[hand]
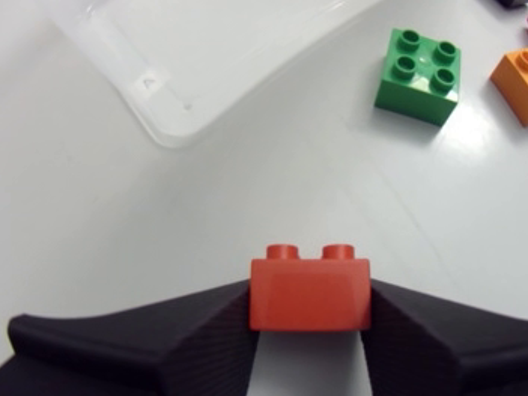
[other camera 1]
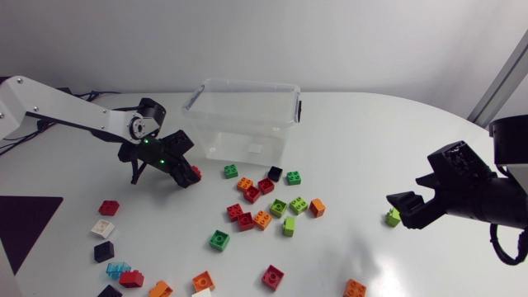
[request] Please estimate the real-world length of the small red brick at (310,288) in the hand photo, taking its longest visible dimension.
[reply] 3.1cm.
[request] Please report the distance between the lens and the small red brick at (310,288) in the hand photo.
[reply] 8.5cm.
